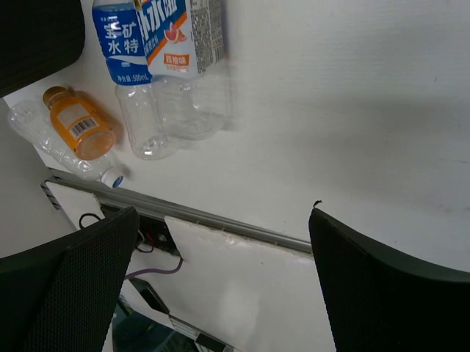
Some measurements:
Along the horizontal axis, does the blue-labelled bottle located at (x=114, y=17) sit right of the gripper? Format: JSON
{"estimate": false}
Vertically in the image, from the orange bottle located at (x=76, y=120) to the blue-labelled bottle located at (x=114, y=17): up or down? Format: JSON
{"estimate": "up"}
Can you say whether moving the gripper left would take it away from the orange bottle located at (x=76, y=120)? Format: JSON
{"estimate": false}
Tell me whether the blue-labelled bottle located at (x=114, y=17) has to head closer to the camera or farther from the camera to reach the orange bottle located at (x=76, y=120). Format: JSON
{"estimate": "farther"}
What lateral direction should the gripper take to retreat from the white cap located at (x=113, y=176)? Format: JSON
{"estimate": "right"}
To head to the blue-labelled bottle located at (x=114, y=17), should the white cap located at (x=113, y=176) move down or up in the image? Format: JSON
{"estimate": "up"}
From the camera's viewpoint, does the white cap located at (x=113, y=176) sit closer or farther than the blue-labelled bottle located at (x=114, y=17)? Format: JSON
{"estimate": "farther"}
